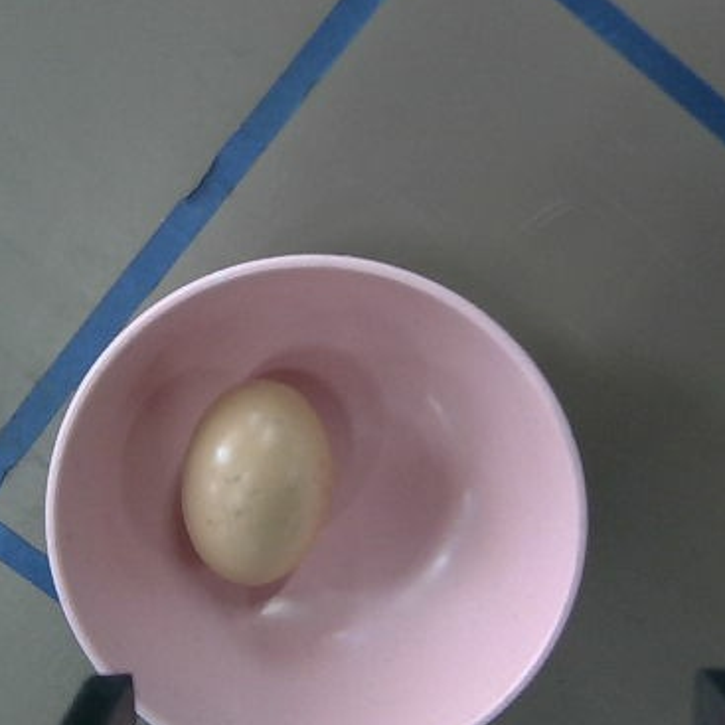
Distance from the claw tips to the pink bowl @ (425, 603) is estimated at 108 mm.
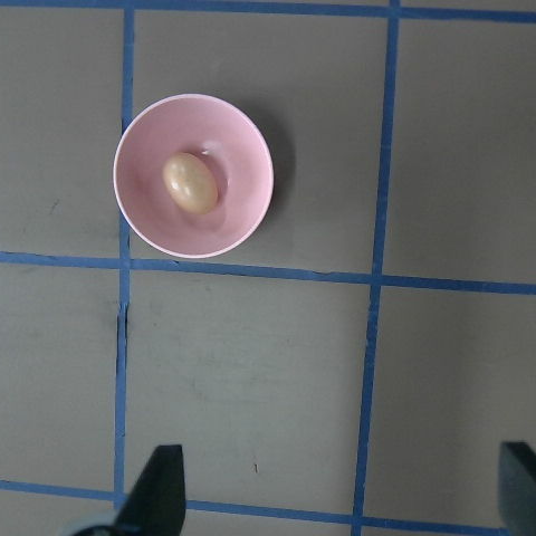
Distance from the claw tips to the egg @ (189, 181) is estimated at 353 mm.
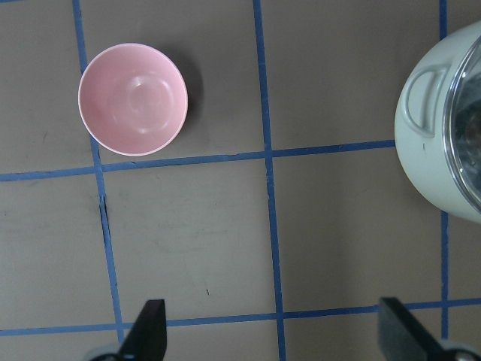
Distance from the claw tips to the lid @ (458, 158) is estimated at 292 mm.
